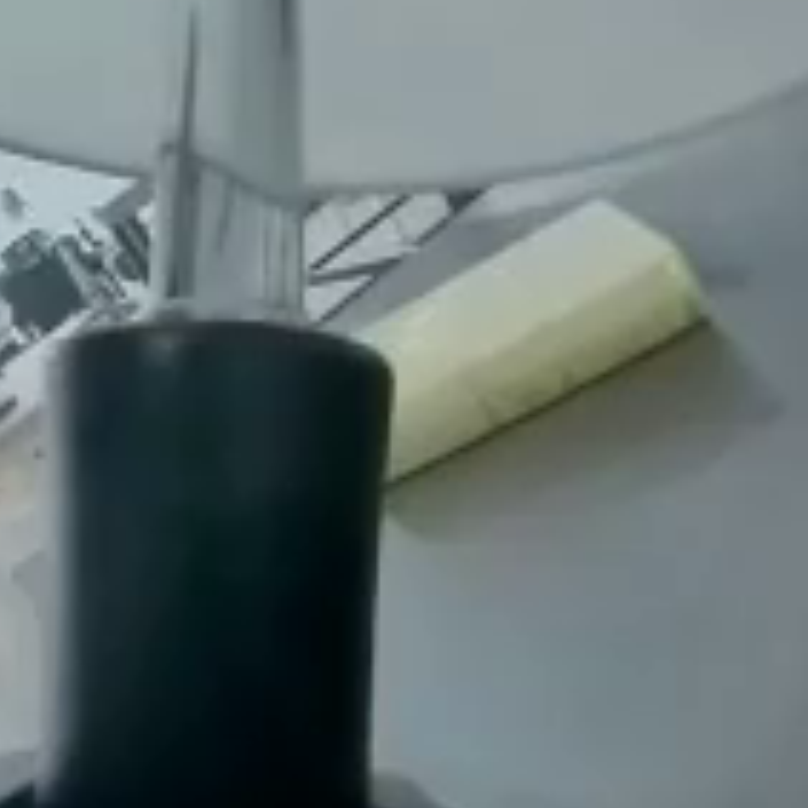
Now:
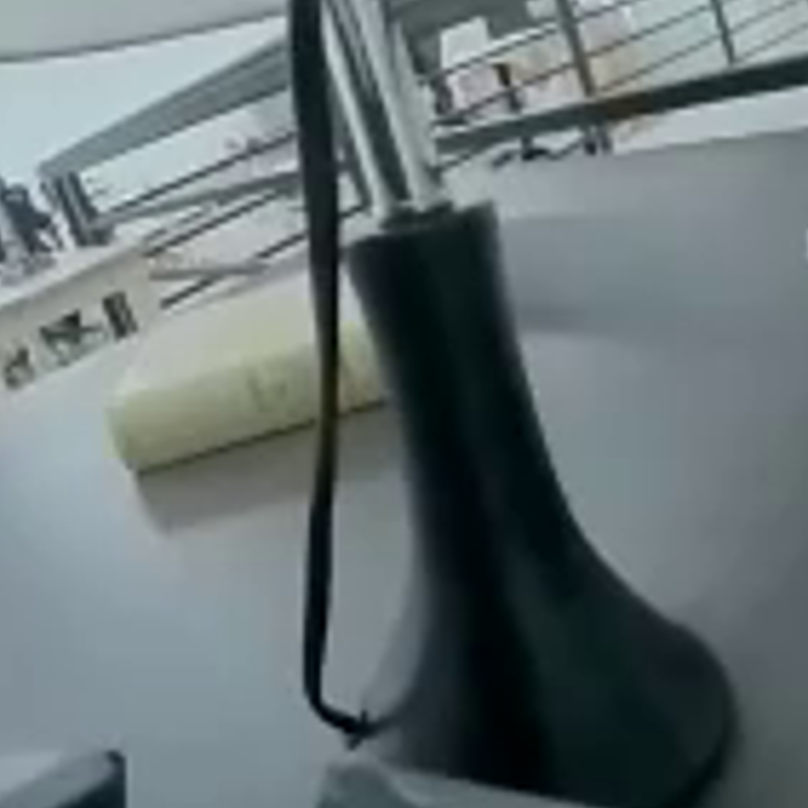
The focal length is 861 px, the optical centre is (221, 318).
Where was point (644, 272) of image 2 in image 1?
[783, 213]
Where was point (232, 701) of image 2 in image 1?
[592, 676]
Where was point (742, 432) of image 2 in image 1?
out of view
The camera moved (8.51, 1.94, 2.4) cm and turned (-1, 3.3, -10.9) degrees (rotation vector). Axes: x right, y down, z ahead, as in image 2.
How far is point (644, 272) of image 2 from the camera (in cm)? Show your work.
Same point in image 1: (783, 213)
Lens distortion: too large to triangulate
Depth by eye ≈ 47.1 cm
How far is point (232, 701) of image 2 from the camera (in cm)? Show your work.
Same point in image 1: (592, 676)
Lens distortion: too large to triangulate
Depth by eye ≈ 26.2 cm
